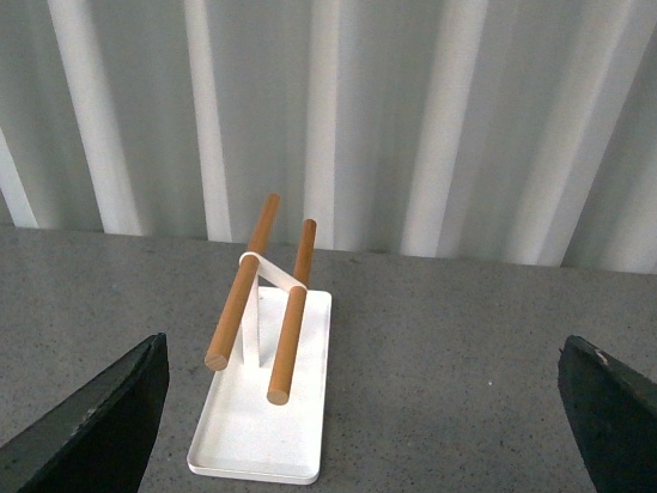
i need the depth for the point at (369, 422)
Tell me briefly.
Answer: It's roughly 0.430 metres from the lens.
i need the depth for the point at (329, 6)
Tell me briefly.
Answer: It's roughly 0.516 metres from the lens.
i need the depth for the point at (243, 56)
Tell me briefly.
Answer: It's roughly 0.562 metres from the lens.
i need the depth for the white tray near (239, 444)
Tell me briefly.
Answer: It's roughly 0.398 metres from the lens.
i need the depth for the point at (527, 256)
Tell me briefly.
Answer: It's roughly 0.691 metres from the lens.
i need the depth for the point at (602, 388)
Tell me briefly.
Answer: It's roughly 0.086 metres from the lens.
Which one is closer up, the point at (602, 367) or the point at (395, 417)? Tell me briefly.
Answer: Going with the point at (602, 367).
